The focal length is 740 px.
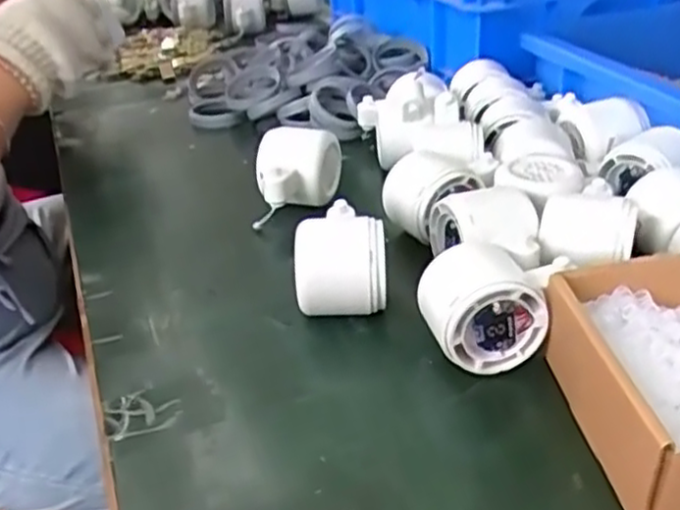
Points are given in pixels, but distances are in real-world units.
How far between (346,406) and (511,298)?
10.2cm

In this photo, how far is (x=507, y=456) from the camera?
1.165 feet

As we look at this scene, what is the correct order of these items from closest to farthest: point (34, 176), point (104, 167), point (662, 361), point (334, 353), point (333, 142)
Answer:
point (662, 361), point (334, 353), point (333, 142), point (104, 167), point (34, 176)

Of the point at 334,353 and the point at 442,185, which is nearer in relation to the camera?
the point at 334,353

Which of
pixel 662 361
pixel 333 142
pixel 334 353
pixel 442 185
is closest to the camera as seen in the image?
pixel 662 361

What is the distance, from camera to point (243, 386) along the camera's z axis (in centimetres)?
40.5

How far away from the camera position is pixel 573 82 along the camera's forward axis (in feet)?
2.105

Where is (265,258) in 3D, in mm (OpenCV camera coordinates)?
(-59, 3, 582)

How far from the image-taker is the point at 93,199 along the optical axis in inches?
27.91

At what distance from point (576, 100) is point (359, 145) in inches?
7.59

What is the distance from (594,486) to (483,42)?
49.4 cm

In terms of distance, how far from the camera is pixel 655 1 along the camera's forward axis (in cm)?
76.7

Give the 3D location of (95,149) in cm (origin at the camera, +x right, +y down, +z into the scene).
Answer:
(-24.3, -10.5, 72.8)

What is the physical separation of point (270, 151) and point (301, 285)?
0.167m

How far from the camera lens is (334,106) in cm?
74.9

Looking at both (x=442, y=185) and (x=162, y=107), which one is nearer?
(x=442, y=185)

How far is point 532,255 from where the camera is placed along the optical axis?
425 mm

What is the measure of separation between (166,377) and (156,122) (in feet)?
1.472

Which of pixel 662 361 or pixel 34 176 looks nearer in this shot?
pixel 662 361

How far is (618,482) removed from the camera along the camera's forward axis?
324mm

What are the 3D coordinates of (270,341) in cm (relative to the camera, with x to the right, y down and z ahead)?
(-4.2, 5.2, 43.9)

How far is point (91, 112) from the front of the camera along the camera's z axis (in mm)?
783

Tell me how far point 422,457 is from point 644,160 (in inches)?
10.92
